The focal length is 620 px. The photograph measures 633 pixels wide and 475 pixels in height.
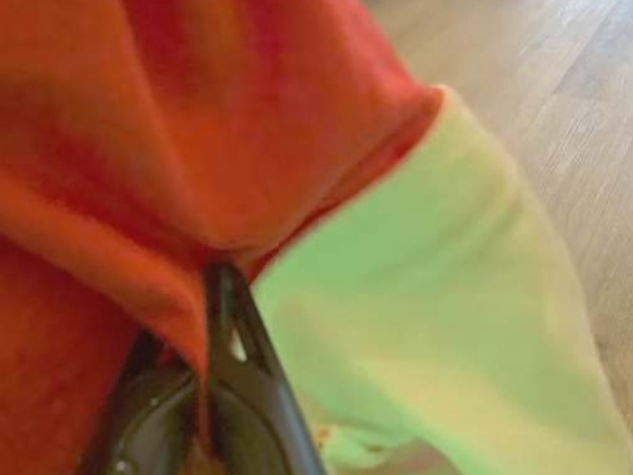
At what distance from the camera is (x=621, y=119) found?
1382mm

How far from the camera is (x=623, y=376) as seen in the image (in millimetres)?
825

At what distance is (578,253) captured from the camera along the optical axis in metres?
1.017

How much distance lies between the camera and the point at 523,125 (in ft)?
4.460

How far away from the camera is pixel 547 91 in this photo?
1.495 metres

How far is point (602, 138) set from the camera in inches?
51.92

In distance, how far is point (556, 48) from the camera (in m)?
1.721

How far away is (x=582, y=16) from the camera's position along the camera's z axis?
1913 millimetres
